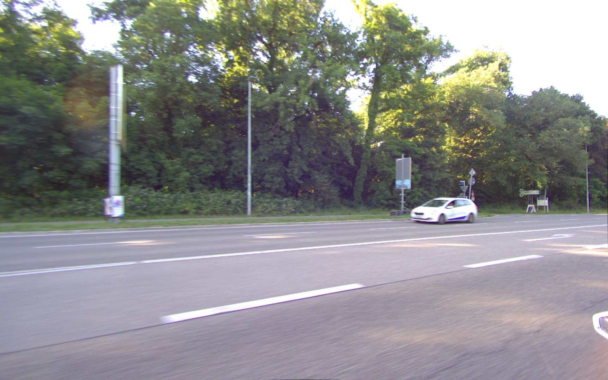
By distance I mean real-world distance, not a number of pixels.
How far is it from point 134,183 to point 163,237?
385 inches

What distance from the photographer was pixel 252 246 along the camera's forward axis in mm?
8627

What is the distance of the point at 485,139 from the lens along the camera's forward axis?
1429 inches

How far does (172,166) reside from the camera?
1933 centimetres

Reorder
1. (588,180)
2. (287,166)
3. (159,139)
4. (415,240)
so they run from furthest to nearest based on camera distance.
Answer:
1. (588,180)
2. (287,166)
3. (159,139)
4. (415,240)

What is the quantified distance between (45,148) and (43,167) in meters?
1.11

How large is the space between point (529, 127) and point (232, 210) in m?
38.8

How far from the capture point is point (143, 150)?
18702 millimetres

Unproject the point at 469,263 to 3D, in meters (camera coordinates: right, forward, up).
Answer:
(3.53, 6.74, -1.48)

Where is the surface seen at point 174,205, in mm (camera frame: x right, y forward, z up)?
(-7607, 18047, -711)

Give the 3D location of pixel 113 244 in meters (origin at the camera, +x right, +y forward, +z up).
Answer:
(-5.50, 8.88, -1.43)

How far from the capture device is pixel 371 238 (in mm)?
10504

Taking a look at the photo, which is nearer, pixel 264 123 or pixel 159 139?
pixel 159 139

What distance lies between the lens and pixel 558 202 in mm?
42477

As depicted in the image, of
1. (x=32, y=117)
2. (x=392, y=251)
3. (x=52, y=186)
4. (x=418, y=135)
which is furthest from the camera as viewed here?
(x=418, y=135)

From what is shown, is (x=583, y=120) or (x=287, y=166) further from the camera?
(x=583, y=120)

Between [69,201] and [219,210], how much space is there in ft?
25.0

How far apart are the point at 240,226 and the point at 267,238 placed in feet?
11.9

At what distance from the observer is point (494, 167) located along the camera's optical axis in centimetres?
3664

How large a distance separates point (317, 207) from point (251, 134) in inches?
282

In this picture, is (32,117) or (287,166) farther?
(287,166)

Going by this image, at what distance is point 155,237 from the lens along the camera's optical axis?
33.2 ft

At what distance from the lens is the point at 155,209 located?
1742cm
